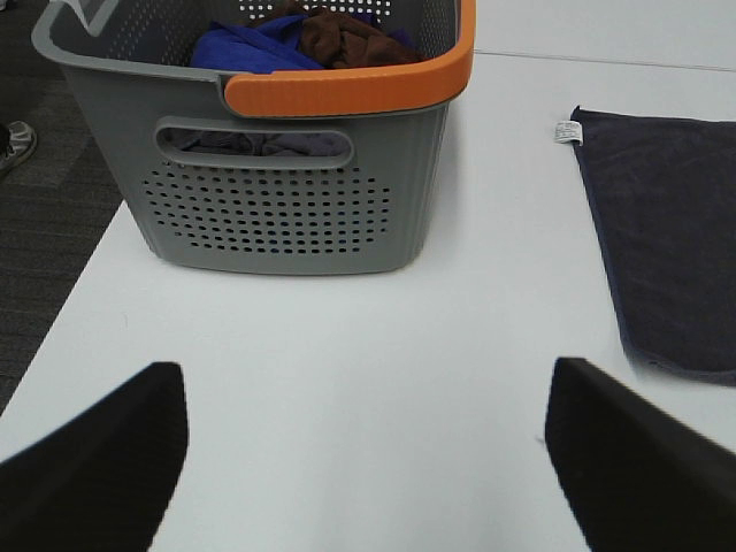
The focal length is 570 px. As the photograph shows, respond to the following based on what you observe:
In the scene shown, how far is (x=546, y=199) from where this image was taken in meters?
0.531

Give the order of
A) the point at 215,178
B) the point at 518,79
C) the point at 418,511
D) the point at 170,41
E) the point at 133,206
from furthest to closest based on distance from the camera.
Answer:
the point at 518,79, the point at 170,41, the point at 133,206, the point at 215,178, the point at 418,511

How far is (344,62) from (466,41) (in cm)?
26.3

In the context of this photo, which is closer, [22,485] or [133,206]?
[22,485]

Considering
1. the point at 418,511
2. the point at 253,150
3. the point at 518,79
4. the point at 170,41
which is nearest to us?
the point at 418,511

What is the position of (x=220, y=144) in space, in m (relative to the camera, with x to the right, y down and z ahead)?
(-0.111, -0.081, 0.433)

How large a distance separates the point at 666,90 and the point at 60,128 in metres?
1.669

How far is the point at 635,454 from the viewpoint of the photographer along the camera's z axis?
0.289 feet

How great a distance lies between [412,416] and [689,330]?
0.224 m

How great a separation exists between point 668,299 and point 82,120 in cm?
176.0

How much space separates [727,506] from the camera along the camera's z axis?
0.068 metres

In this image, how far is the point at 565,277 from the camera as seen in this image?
46.8 cm

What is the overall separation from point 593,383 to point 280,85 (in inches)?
9.81

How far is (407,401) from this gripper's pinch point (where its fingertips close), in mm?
283

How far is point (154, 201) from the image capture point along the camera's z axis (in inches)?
15.88

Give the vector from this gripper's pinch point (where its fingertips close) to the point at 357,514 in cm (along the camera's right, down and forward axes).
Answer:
(-0.5, 12.7, 22.3)

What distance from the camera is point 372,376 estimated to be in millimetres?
405

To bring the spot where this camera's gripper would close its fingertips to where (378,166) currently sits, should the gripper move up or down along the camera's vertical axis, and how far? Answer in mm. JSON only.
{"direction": "up", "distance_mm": 87}

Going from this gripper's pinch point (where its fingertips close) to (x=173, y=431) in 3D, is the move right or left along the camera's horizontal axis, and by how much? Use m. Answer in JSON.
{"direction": "left", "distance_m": 0.037}

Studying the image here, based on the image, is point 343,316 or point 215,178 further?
point 343,316

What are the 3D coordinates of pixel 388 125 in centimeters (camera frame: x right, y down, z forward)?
(1.3, -7.5, 34.1)

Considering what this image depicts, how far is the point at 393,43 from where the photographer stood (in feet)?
1.798

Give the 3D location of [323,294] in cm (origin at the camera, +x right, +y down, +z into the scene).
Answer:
(-3.4, 3.5, 45.4)

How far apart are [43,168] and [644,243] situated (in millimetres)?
1615

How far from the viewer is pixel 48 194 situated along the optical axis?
153.7 centimetres

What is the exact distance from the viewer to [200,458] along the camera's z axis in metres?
0.366

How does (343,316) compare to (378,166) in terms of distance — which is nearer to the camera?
(378,166)
